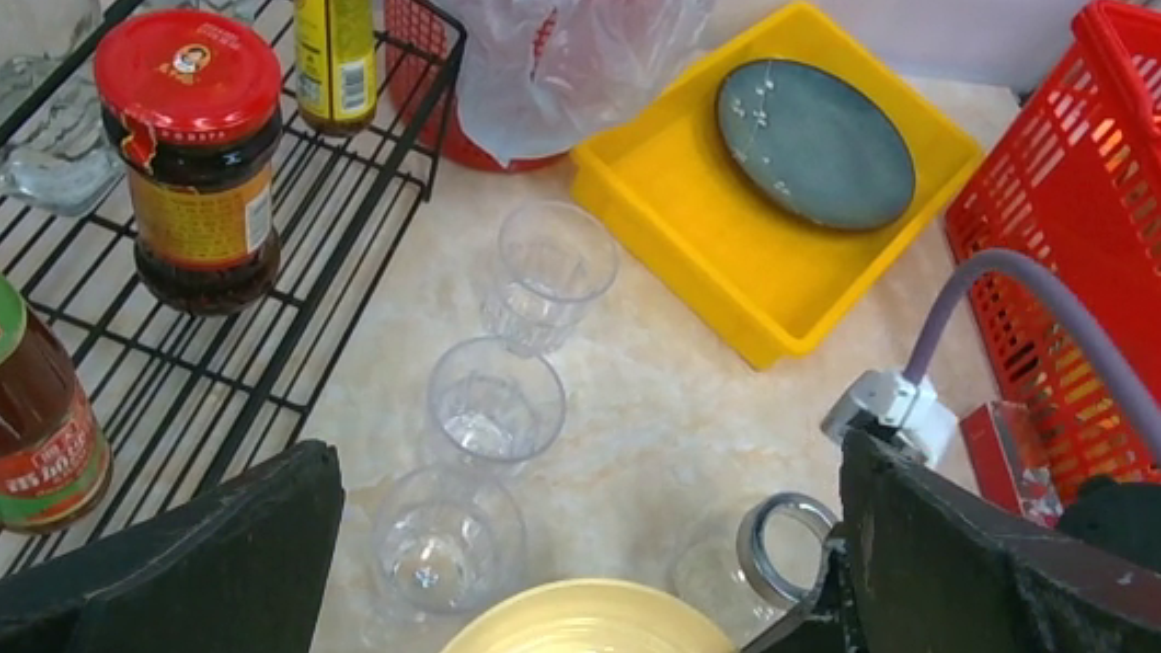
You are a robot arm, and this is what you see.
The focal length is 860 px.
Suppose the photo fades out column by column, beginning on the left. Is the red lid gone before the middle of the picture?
yes
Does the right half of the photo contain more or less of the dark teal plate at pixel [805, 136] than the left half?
more
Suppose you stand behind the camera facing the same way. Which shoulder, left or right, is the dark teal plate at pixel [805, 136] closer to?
right
